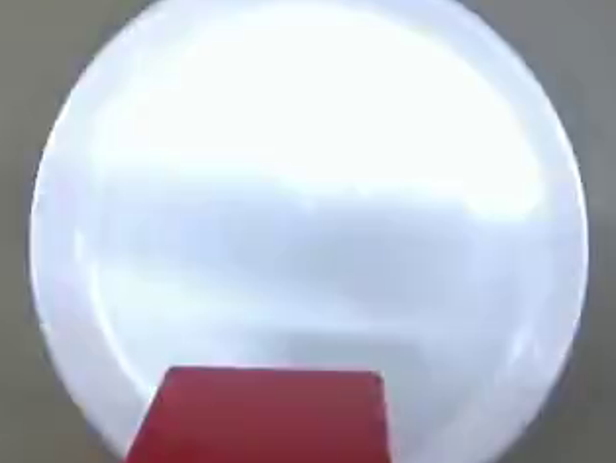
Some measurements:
**Question:** From where this photo was taken, how far away is the spot at 332,285? Reply in plain English.
**Answer:** The depth is 25.8 cm.

**Question:** What distance separates the white plate at 307,179 from the camera? Reply in plain English.
**Answer:** Looks like 25.7 cm.

**Question:** Tell me the distance from the viewpoint to the spot at 448,263. Reply in plain English.
**Answer:** Its depth is about 25.1 cm.

**Question:** Please identify which of the spot at 426,22 and the spot at 218,405 is nearest the camera. Reply in plain English.
**Answer:** The nearer one is the spot at 218,405.

**Question:** is the spot at 542,299 further away than 14 cm from cam
**Answer:** yes

**Question:** Checking: how far is the spot at 16,414 from my camera right now? Reply in plain English.
**Answer:** Estimated at 28.2 cm.

